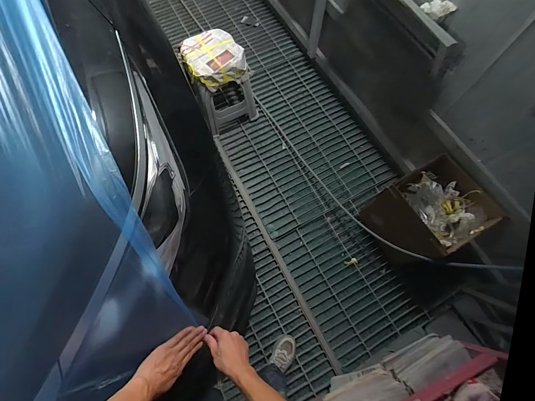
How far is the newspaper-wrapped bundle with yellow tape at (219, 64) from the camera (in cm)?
138.5
